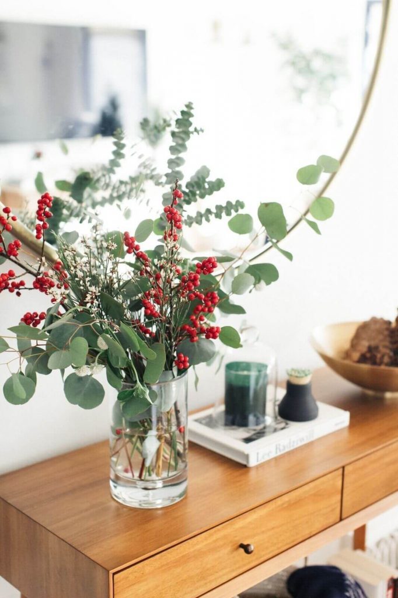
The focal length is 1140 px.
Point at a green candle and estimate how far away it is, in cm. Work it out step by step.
Pixel: (245, 393)
Opposite edges: (244, 427), (247, 361)
Size in the image = √((247 − 244)² + (427 − 361)²) = 66 px
Physical size ≈ 11.2 cm
Distance from the camera = focal length × physical size / size in the image = 1140 × 11.2 / 66 = 193.5 cm
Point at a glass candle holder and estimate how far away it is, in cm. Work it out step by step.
Pixel: (248, 386)
Opposite edges: (242, 431), (254, 327)
Size in the image = √((254 − 242)² + (431 − 327)²) = 105 px
Physical size ≈ 17.9 cm
Distance from the camera = focal length × physical size / size in the image = 1140 × 17.9 / 105 = 194.3 cm
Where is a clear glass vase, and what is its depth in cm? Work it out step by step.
Pixel: (152, 448)
Opposite edges: (139, 507), (167, 372)
Size in the image = √((167 − 139)² + (507 − 372)²) = 138 px
Physical size ≈ 20.8 cm
Distance from the camera = focal length × physical size / size in the image = 1140 × 20.8 / 138 = 171.8 cm
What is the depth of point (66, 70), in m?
1.785
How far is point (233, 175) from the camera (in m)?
2.081
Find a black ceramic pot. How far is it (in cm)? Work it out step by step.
Pixel: (298, 403)
Opposite edges: (296, 383), (300, 421)
Size in the image = √((300 − 296)² + (421 − 383)²) = 38 px
Physical size ≈ 6.4 cm
Distance from the camera = focal length × physical size / size in the image = 1140 × 6.4 / 38 = 192.0 cm
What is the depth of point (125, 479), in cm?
172.4
